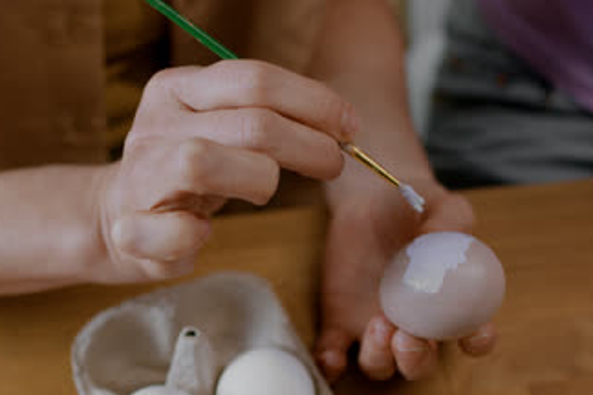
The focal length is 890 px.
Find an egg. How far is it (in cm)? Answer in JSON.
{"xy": [442, 286], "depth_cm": 37.5}
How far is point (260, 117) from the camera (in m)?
0.35
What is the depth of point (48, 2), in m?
0.49
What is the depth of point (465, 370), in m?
0.43
